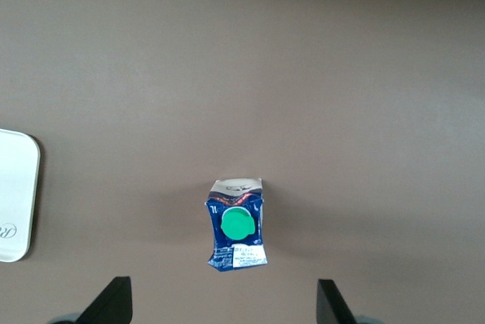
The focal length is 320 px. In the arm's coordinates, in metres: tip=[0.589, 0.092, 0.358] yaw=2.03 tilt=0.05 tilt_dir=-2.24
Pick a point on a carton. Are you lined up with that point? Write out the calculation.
Carton: pixel (237, 226)
Spot straight below the gripper: (239, 218)
Gap right in the image ≈ -0.003 m
Gap up in the image ≈ -0.009 m
Image right, in the arm's axes = (cos(yaw), sin(yaw)) = (cos(2.03), sin(2.03)) = (-0.443, 0.896)
Image up, in the arm's axes = (-sin(yaw), cos(yaw)) = (-0.896, -0.443)
Move = gap right × image right + gap up × image up = -0.003 × (-0.443, 0.896) + (-0.009) × (-0.896, -0.443) = (0.009, 0.001) m
Goal = tip + move = (0.589, 0.092) + (0.009, 0.001) = (0.598, 0.093) m
Distance to move = √(0.009² + 0.001²) = 0.009 m
Lined up (within 0.02 m)? 0.009 < 0.02, so yes
